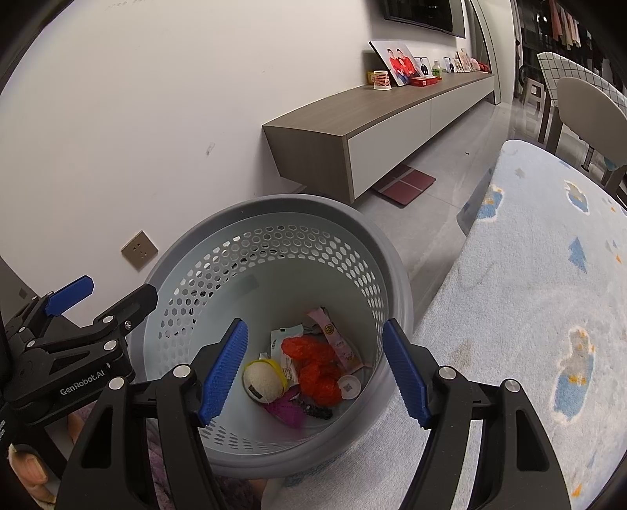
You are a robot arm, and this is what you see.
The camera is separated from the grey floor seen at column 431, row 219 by 80.0 cm.
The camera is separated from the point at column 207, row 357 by 8.3 cm.
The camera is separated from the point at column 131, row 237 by 52.0 cm.
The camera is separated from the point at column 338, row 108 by 62.4 cm.
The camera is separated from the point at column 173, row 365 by 21.8 cm.
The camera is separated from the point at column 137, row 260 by 55.5 cm.
